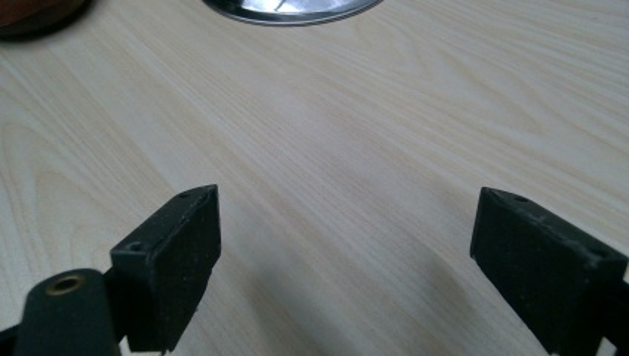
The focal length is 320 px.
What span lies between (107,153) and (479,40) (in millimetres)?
203

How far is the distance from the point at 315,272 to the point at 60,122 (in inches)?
5.80

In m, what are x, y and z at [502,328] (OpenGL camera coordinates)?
(0.060, -0.048, -0.102)

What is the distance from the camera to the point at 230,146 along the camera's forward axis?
0.147 m

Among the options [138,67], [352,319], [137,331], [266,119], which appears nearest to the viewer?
[137,331]

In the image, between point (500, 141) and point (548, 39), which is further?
point (548, 39)

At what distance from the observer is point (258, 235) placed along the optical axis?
12.3cm

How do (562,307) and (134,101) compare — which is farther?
(134,101)

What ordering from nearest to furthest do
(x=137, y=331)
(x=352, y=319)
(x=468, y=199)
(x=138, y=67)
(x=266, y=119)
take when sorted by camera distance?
(x=137, y=331), (x=352, y=319), (x=468, y=199), (x=266, y=119), (x=138, y=67)

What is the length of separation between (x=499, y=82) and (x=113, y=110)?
7.73 inches

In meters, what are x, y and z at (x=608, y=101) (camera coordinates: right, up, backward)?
(0.141, 0.036, -0.153)

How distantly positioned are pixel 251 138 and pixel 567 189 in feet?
0.439

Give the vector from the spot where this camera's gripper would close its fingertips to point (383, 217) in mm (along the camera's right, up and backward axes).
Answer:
(18, -9, -13)

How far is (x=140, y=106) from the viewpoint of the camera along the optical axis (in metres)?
0.162

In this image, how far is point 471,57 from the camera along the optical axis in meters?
0.175

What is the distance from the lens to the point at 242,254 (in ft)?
0.390

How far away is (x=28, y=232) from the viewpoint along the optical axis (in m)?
0.127

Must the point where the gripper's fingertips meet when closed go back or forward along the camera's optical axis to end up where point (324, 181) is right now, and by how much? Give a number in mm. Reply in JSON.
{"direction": "forward", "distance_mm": 22}

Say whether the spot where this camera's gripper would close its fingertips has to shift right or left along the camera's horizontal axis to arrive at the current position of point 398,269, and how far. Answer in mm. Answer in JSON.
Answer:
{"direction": "right", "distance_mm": 21}

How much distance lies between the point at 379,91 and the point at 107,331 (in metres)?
0.148

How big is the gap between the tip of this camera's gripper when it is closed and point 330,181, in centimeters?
2.3

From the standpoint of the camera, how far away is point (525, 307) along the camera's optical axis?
0.073 meters

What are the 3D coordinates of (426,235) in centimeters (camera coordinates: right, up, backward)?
(4.2, -2.1, -12.1)

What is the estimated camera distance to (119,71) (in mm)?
178

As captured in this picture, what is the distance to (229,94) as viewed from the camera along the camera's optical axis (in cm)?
16.5

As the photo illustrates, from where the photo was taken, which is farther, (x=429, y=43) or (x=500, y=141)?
(x=429, y=43)

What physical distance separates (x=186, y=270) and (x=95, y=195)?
92mm
